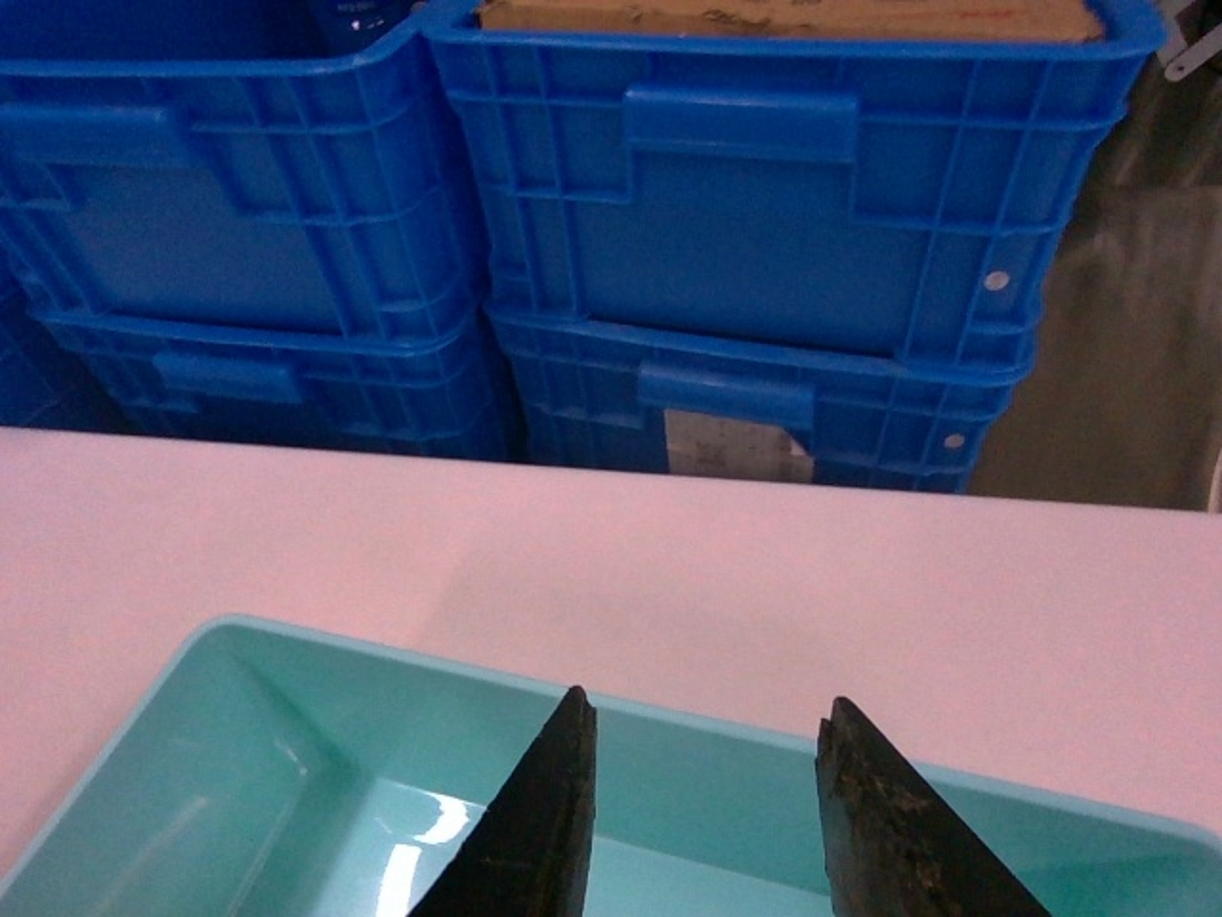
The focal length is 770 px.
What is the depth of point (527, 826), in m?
0.072
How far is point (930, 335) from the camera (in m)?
0.394
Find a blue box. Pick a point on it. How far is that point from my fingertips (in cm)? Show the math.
Where the fingertips would meet: at (690, 648), depth ~ 10.1 cm
Blue box: at (829, 195), depth ~ 35.0 cm
Forward = object depth - fingertip depth = 35.0 - 10.1 = 24.9 cm
Right of the fingertips ~ 8.6 cm
Down from the fingertips ~ -15.1 cm
Total distance = sqrt(forward**2 + right**2 + down**2) = sqrt(24.9**2 + 8.6**2 + (-15.1)**2) = 30.4 cm
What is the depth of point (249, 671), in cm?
27.4
